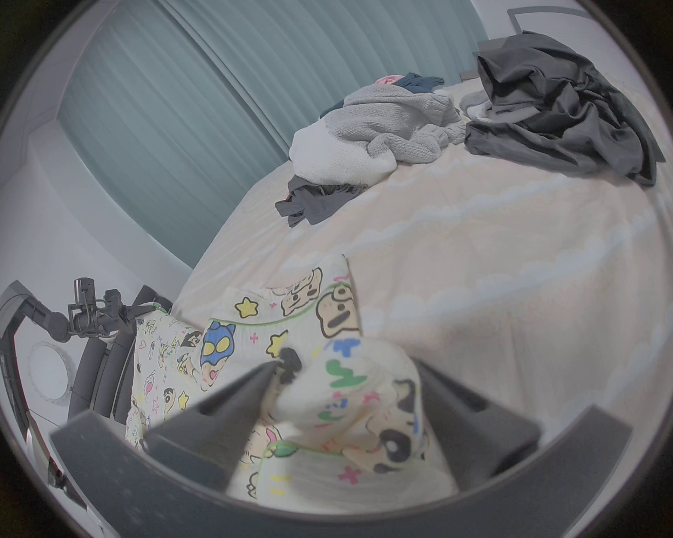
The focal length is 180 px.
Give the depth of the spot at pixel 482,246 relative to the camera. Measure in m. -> It's about 0.099 metres away.
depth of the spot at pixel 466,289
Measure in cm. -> Around 9.1 centimetres.
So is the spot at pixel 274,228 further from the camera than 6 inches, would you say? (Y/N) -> Y
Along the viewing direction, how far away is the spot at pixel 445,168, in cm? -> Depth: 17.0 centimetres.
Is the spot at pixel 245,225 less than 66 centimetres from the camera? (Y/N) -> Y
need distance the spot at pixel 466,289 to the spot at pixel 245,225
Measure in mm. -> 514 millimetres
